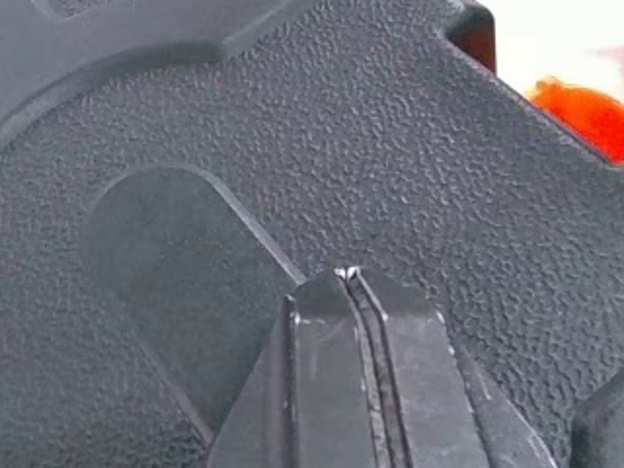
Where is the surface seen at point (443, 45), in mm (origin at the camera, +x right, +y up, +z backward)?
(21, 31, -127)

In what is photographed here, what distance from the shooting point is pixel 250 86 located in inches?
5.09

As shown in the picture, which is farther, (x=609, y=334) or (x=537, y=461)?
(x=609, y=334)

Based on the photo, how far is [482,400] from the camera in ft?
0.232

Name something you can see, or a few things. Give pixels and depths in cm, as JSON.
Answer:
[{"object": "lid", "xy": [51, 178], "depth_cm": 12.6}]

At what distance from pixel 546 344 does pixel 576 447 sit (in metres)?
0.014

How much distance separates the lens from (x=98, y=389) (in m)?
0.105

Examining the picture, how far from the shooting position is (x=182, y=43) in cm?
13.4

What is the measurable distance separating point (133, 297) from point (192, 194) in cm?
1.9

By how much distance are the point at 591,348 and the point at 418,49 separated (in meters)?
0.056

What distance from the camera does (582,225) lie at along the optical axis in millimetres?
107

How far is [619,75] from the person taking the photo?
0.585 ft

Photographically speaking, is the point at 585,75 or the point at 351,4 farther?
the point at 585,75

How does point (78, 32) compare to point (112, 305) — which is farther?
point (78, 32)

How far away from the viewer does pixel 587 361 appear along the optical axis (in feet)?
0.317

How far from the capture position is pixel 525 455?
0.065m

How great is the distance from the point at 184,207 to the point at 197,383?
0.096 feet

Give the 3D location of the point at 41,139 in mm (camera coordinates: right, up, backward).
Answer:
(-46, 16, -131)
